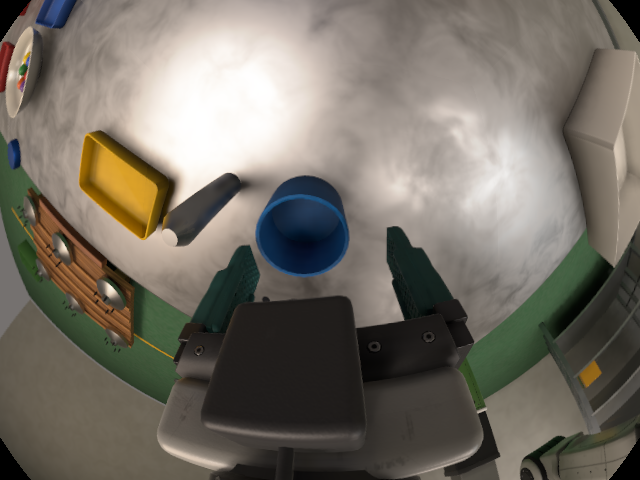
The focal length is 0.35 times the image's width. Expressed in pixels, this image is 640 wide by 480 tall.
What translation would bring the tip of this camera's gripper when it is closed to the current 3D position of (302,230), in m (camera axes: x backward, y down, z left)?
(-0.066, -0.018, 0.017)

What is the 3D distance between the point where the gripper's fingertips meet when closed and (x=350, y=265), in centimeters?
10.0

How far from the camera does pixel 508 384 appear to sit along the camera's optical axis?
3094 millimetres

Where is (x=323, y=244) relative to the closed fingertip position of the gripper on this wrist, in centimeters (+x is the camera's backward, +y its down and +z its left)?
(-6.1, -0.5, -0.4)

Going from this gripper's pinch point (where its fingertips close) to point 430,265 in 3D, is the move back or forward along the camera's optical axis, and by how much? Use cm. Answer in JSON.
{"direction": "back", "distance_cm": 5.3}

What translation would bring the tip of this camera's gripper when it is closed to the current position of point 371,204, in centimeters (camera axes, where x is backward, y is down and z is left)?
(-5.6, -4.3, -5.0)

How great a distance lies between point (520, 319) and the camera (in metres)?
1.737

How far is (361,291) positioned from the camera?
10.64 inches

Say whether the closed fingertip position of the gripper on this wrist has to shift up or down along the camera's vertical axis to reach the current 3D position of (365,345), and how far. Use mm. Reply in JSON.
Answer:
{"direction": "down", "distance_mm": 23}

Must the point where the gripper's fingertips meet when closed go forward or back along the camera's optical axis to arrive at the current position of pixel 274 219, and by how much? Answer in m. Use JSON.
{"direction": "forward", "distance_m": 0.060}

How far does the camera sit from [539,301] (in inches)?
63.52

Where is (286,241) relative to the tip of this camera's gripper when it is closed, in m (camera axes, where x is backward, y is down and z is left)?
(-0.063, -0.008, 0.032)

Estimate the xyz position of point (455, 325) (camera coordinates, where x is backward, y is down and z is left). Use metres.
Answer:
(-0.072, 0.033, -0.052)

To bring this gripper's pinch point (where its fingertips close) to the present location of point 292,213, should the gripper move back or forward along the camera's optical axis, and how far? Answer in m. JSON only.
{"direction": "forward", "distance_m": 0.057}

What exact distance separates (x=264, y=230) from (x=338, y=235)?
2.58 inches

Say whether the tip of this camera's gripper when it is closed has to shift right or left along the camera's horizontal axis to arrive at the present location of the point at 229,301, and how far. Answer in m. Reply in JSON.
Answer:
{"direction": "left", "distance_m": 0.046}

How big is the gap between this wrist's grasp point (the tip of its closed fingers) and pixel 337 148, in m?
0.095

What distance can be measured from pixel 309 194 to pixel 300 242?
85 mm

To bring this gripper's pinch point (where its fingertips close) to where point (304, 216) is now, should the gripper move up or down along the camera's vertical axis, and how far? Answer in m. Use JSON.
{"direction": "up", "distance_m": 0.032}

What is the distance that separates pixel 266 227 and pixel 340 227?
0.066 meters
